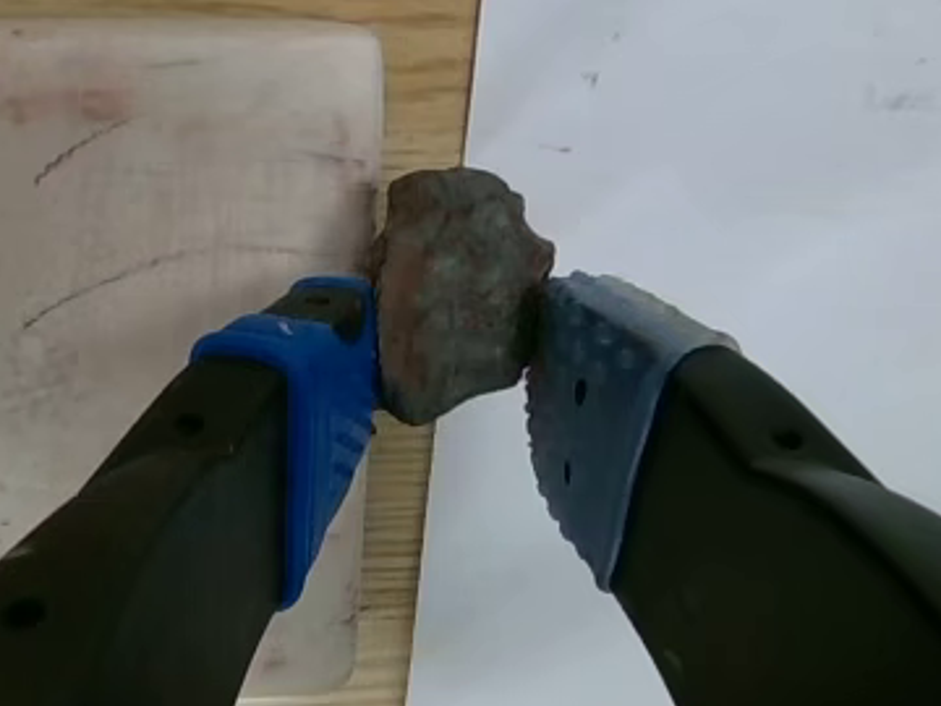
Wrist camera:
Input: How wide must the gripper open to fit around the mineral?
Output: approximately 0.8 inches
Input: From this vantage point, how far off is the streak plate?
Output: approximately 4.5 inches
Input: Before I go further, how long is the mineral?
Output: approximately 1.2 inches
